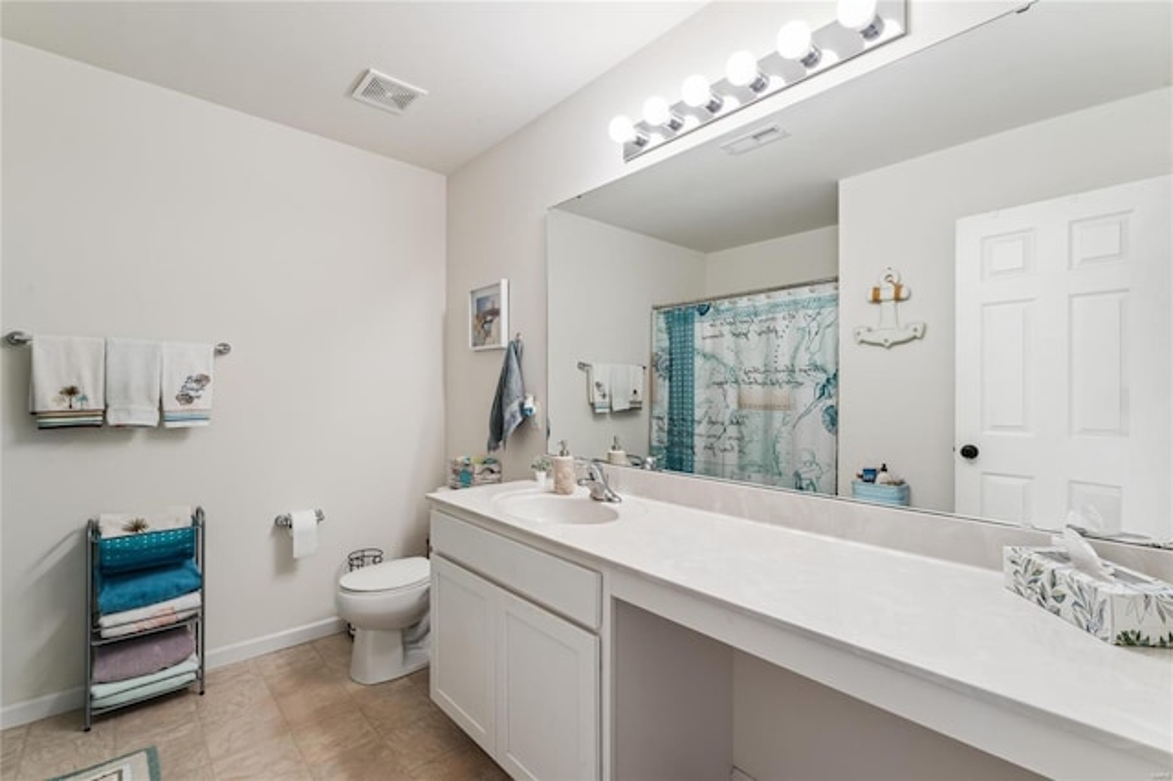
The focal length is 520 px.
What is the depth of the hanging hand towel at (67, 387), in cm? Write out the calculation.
Endpoints: (67, 336), (67, 426)
Physical size ≈ 32.6 cm
Size in the image = 426 - 336 = 90 px
Distance = focal length · physical size / size in the image = 520 · 32.6 / 90 = 188.4 cm
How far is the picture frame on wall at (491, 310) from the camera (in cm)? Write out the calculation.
Endpoints: (489, 284), (490, 350)
Physical size ≈ 32.7 cm
Size in the image = √((490 - 489)² + (350 - 284)²) = 66 px
Distance = focal length · physical size / size in the image = 520 · 32.7 / 66 = 257.6 cm
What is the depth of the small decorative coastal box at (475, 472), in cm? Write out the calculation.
Endpoints: (448, 472), (502, 471)
Physical size ≈ 25.6 cm
Size in the image = √((502 - 448)² + (472 - 471)²) = 54 px
Distance = focal length · physical size / size in the image = 520 · 25.6 / 54 = 246.5 cm
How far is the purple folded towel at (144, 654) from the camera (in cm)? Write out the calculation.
Endpoints: (91, 668), (195, 643)
Physical size ≈ 39.6 cm
Size in the image = √((195 - 91)² + (668 - 643)²) = 107 px
Distance = focal length · physical size / size in the image = 520 · 39.6 / 107 = 192.4 cm
